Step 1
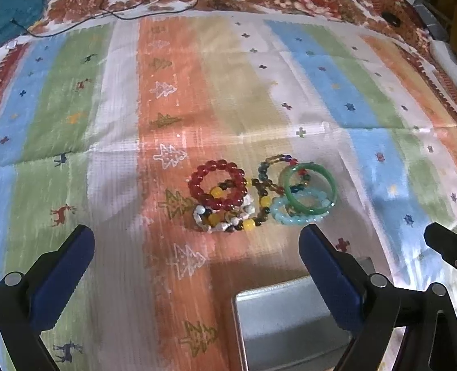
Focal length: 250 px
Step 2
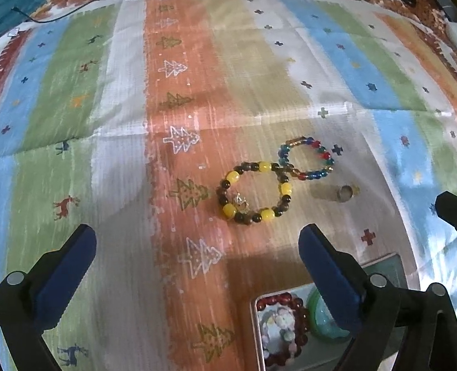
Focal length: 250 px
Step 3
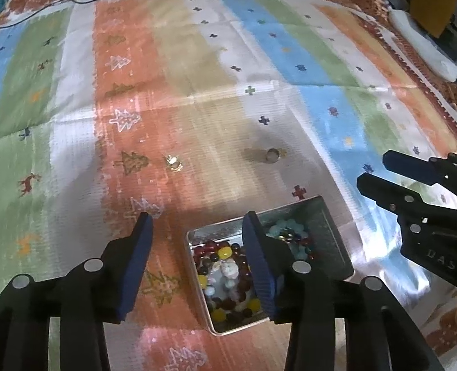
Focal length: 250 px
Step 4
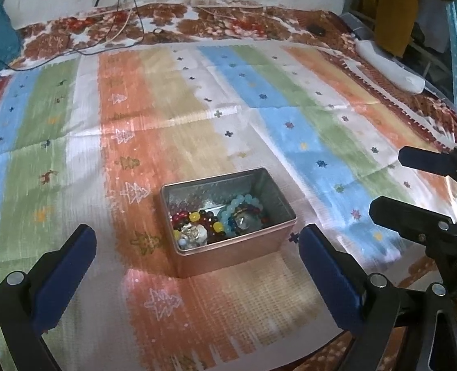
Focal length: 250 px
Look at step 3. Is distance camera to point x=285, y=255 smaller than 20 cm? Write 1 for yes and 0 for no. 1
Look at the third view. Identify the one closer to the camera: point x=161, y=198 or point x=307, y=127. Closer: point x=161, y=198
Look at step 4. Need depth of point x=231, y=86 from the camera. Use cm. It's roughly 57.8 cm from the lens.
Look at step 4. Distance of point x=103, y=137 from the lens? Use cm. Its depth is about 40.1 cm.
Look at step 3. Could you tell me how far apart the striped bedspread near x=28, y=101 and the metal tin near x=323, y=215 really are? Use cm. roughly 43.3 cm
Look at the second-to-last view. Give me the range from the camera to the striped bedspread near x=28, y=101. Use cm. I'd say 28.1 cm.
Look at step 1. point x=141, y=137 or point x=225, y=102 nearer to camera That's point x=141, y=137.
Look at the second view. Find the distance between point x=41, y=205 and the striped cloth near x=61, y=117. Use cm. It's about 13.0 cm.
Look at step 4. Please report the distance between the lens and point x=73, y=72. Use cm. About 52.9 cm.
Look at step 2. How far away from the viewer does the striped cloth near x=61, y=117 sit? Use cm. 27.9 cm, roughly.
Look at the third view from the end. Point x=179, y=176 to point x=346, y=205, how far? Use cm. The distance is about 19.4 cm.
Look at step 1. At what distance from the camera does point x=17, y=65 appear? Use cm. About 35.8 cm.
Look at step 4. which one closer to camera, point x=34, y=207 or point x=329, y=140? The closer one is point x=34, y=207.
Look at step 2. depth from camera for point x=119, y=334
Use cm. Point x=119, y=334 sits about 18.2 cm away.
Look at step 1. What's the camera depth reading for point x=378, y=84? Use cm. Point x=378, y=84 sits about 48.5 cm away.
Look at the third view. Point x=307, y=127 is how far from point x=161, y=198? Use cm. Approximately 23.8 cm.
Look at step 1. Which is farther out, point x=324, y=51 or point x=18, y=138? Point x=324, y=51, by depth.
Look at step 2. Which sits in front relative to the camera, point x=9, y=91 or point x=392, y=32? Looks like point x=9, y=91.
